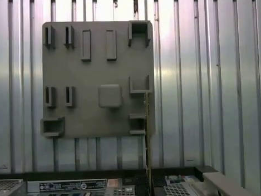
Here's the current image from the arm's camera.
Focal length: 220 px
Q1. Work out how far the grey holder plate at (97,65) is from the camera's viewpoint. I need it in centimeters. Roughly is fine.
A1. About 41 centimeters.

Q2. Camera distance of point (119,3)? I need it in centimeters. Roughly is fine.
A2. About 43 centimeters.

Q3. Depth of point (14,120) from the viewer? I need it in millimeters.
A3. About 414 millimeters.

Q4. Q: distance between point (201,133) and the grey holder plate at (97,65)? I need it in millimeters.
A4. About 236 millimeters.

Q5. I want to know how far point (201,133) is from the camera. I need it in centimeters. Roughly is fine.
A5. About 42 centimeters.

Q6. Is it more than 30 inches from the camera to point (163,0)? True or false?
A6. False.

